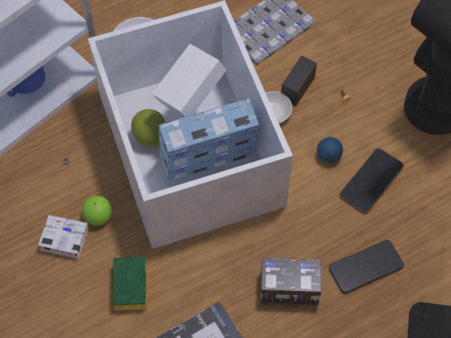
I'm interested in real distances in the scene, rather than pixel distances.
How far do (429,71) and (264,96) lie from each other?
1.161 ft

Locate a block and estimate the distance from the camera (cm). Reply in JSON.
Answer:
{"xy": [299, 79], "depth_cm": 216.1}

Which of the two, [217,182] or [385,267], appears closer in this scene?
[217,182]

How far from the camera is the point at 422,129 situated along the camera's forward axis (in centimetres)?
215.3

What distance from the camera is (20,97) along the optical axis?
219.2cm

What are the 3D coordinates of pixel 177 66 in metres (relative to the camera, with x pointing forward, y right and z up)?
(1.999, -0.097, 0.210)

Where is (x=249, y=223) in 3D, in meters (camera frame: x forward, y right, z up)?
(2.058, 0.050, -0.115)

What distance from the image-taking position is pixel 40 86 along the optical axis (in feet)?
7.23

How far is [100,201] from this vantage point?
202.2cm

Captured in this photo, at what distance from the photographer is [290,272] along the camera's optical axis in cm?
192.6

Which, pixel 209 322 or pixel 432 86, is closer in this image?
pixel 209 322

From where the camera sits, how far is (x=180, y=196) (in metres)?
1.87

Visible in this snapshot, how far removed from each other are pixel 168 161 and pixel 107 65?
27.3 cm

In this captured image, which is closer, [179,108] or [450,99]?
[179,108]

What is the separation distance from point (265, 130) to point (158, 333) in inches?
18.25

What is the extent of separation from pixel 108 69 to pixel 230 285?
54.0 centimetres

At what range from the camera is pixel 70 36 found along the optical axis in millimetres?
2046

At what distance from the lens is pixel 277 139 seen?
6.280 ft
